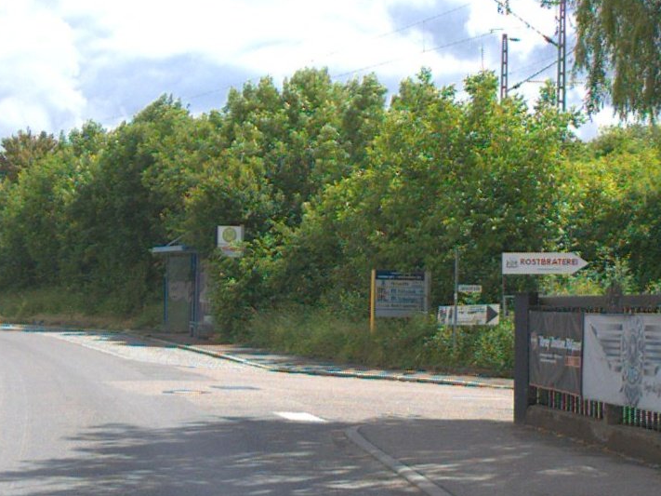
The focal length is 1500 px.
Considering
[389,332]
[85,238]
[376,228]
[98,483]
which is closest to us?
[98,483]

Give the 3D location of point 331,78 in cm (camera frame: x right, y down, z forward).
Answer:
(3, -557, 5226)

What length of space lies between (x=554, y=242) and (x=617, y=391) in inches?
893

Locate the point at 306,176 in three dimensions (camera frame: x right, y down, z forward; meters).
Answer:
(-0.78, -2.14, 47.47)

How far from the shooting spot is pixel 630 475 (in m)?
12.1

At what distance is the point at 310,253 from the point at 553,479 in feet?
107

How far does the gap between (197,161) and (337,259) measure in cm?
999

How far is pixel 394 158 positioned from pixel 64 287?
3894 cm

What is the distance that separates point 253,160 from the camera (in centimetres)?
4727

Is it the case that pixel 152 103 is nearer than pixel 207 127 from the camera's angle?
No

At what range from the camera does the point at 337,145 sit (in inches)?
1617

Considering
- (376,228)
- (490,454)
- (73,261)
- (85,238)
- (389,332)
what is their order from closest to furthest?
(490,454) < (389,332) < (376,228) < (85,238) < (73,261)

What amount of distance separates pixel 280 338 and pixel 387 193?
6.76m

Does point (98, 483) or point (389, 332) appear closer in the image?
point (98, 483)

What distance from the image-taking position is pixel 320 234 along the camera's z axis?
41.5 m

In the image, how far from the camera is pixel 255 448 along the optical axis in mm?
14485

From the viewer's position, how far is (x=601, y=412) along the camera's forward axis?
15740 mm

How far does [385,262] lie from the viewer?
38.3 meters

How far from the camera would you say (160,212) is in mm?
60868

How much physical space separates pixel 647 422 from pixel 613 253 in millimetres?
23421

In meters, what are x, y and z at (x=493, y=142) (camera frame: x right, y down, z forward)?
(3.88, -2.41, 36.56)

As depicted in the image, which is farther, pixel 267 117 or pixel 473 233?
pixel 267 117

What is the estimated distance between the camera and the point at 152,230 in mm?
61640
